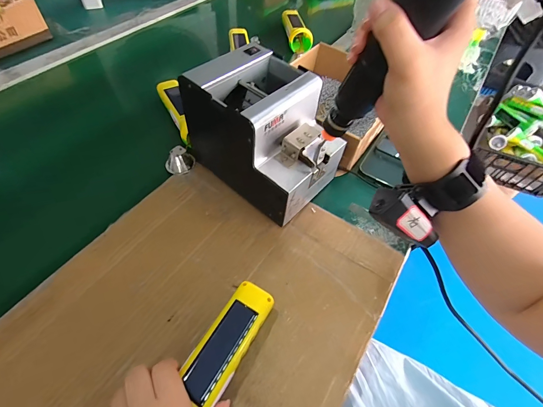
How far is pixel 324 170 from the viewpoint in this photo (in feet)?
1.260

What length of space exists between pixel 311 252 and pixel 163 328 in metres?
0.193

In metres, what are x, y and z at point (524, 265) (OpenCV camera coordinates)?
(0.226, 0.055, 0.264)

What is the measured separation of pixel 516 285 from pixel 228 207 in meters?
0.323

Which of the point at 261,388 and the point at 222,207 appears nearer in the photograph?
the point at 261,388

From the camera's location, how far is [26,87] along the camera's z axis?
702 millimetres

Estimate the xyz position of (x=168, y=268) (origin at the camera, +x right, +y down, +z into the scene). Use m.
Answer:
(-0.126, 0.079, 0.359)

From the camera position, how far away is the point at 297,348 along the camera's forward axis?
31.7cm

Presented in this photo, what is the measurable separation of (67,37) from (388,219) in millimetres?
782

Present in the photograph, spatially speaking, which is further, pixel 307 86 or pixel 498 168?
pixel 498 168

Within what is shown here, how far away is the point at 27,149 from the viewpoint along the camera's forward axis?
2.577ft

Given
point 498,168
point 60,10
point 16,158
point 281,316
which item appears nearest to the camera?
point 281,316

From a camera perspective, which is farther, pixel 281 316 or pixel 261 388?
pixel 281 316

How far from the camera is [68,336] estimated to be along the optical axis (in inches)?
12.16

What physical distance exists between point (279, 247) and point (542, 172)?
1.129 m

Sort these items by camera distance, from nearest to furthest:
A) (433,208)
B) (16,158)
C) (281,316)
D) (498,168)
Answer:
(433,208)
(281,316)
(16,158)
(498,168)

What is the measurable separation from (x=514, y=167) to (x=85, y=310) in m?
1.312

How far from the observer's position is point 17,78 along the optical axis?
56.7 centimetres

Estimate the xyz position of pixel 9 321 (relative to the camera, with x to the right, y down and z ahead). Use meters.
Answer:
(-0.278, 0.125, 0.312)

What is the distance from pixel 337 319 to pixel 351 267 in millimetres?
67

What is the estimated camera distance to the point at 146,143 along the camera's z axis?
1.048 metres

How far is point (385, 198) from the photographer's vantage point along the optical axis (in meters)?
0.270

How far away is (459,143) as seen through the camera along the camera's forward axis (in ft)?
0.815
